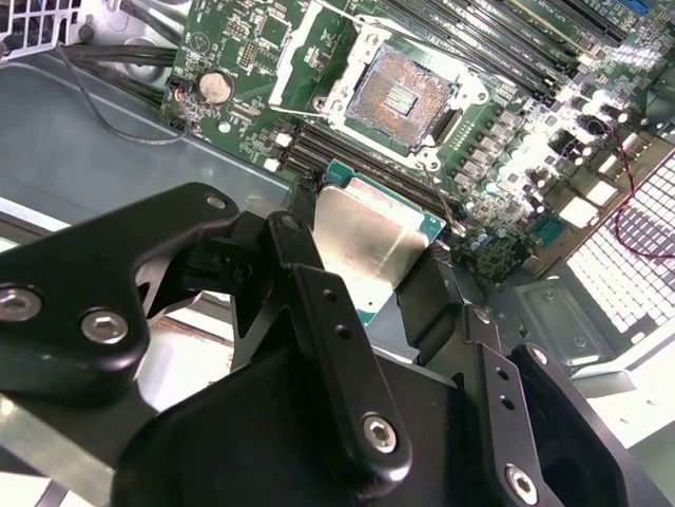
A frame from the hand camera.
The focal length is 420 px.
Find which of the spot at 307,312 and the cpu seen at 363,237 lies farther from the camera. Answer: cpu seen at 363,237
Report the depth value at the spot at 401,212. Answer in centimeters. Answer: 15.0
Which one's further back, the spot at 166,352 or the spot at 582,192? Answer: spot at 166,352
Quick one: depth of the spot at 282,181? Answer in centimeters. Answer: 31.5
